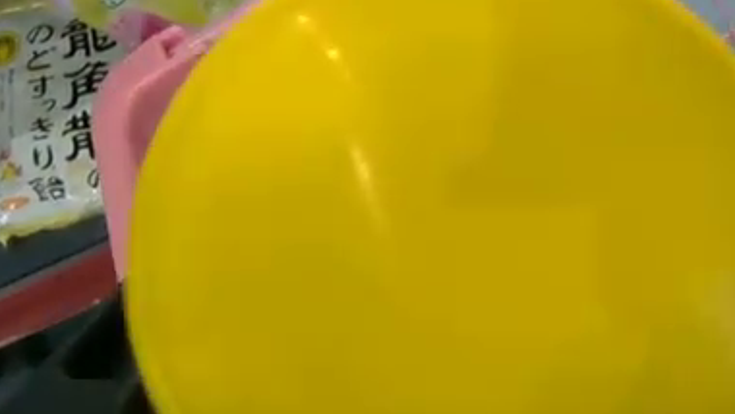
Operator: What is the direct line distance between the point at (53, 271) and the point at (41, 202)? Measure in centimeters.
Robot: 5.0 centimeters.
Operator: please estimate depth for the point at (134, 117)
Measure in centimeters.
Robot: 20.4 centimeters.
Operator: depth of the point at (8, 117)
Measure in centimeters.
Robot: 48.8 centimeters.
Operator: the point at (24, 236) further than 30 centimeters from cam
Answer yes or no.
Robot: Yes.
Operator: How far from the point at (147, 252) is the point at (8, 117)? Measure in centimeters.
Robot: 47.9 centimeters.
